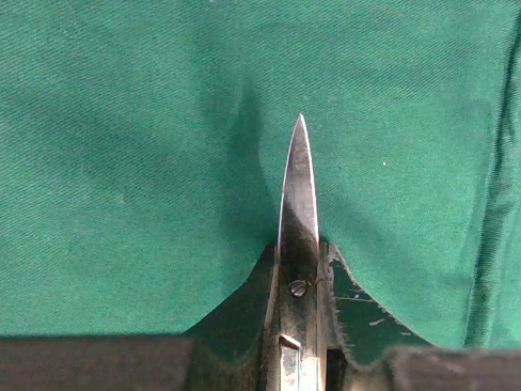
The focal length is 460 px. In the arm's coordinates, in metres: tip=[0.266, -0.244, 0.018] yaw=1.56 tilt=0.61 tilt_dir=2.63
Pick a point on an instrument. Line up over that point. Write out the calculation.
Instrument: at (301, 371)
Where the gripper would land: (299, 251)
Gap right in the image ≈ -0.011 m
Gap up in the image ≈ -0.015 m
Image right, in the arm's axes = (cos(yaw), sin(yaw)) = (cos(1.56), sin(1.56)) = (0.011, 1.000)
Image up, in the arm's axes = (-sin(yaw), cos(yaw)) = (-1.000, 0.011)
Move = gap right · image right + gap up · image up = -0.011 · (0.011, 1.000) + (-0.015) · (-1.000, 0.011) = (0.015, -0.011) m
Target = tip + move = (0.266, -0.244) + (0.015, -0.011) = (0.281, -0.255) m
Length of the move = √(0.015² + (-0.011)²) = 0.019 m
Lined up before the move (within 0.02 m)? 0.019 < 0.02, so yes
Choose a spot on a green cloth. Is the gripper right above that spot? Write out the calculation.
Green cloth: at (91, 74)
Where the gripper would land: (299, 251)
Gap right in the image ≈ -0.055 m
Gap up in the image ≈ 0.058 m
Image right, in the arm's axes = (cos(yaw), sin(yaw)) = (cos(1.56), sin(1.56)) = (0.011, 1.000)
Image up, in the arm's axes = (-sin(yaw), cos(yaw)) = (-1.000, 0.011)
Move = gap right · image right + gap up · image up = -0.055 · (0.011, 1.000) + 0.058 · (-1.000, 0.011) = (-0.059, -0.054) m
Target = tip + move = (0.266, -0.244) + (-0.059, -0.054) = (0.207, -0.298) m
Length of the move = √((-0.059)² + (-0.054)²) = 0.080 m
Lined up (within 0.02 m)? 0.080 ≥ 0.02, so no
